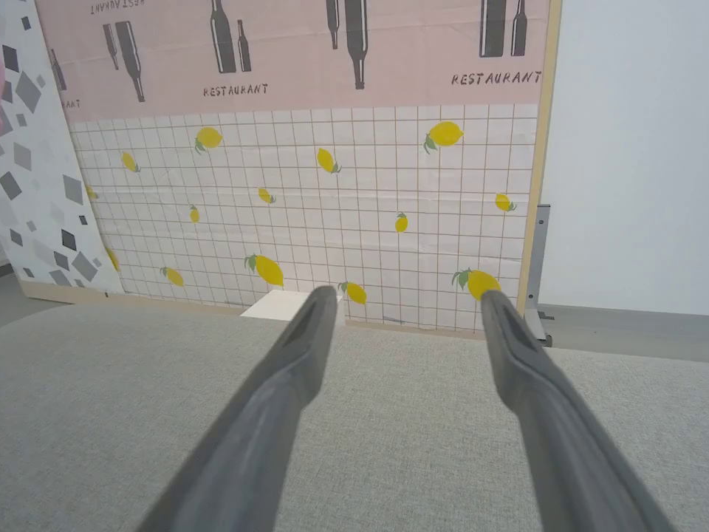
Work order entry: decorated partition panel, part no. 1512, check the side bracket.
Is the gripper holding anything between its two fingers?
No, nothing.
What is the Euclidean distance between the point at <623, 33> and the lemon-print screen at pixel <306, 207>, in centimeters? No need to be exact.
Approx. 83 centimeters.
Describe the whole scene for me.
Two gripper fingers reach out over a flat, speckled grey surface. Behind it stands a panel with a pink band of bottle drawings above a white grid with lemons, and to the left is another panel with scattered grey squares. A plain pale wall is visible on the right.
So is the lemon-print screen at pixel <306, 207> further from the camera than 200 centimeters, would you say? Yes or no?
No.
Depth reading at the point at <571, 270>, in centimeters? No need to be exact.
Approx. 94 centimeters.
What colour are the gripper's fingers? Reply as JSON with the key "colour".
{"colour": "grey"}
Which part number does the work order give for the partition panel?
Part no. 1512
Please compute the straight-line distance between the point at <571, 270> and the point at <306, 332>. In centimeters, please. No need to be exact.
Approx. 104 centimeters.
